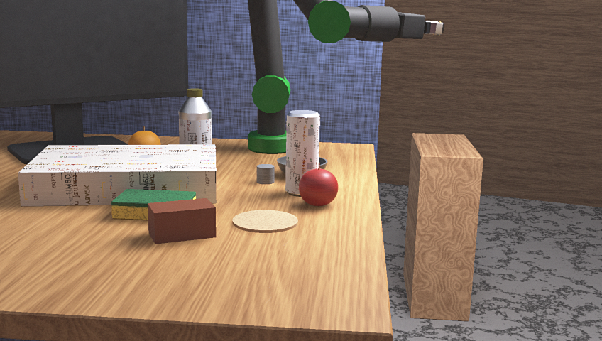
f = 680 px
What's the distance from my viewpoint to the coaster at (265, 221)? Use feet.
Depth: 3.2 feet.
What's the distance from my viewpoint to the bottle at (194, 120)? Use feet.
Depth: 4.3 feet.
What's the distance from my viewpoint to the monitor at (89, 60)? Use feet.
Depth: 4.5 feet.
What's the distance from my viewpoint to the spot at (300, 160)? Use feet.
Depth: 3.6 feet.
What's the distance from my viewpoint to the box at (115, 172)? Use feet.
Depth: 3.4 feet.
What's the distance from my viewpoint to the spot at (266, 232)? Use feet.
Depth: 3.0 feet.
